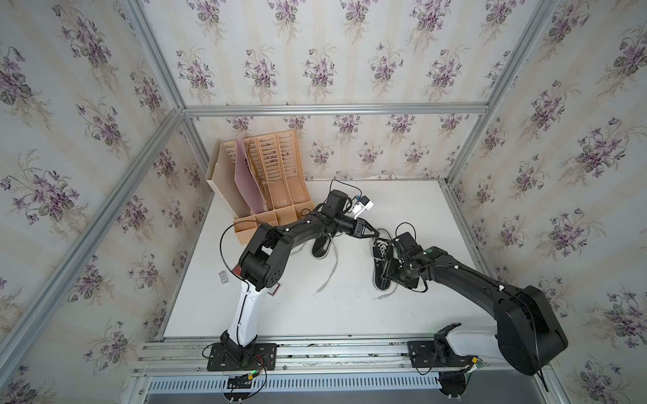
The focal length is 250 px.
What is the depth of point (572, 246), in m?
0.686
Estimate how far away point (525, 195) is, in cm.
84.4
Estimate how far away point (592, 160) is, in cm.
63.7
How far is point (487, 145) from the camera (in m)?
1.016
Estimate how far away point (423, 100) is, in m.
0.974
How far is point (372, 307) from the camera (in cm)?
85.4
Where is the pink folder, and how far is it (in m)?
(248, 185), 0.962 m
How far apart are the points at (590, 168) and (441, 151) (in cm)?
55.5
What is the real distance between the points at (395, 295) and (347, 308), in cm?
17.7
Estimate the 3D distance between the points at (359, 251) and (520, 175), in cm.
62.9
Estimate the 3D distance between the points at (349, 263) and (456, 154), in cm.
73.1
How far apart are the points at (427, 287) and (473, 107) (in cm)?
73.0
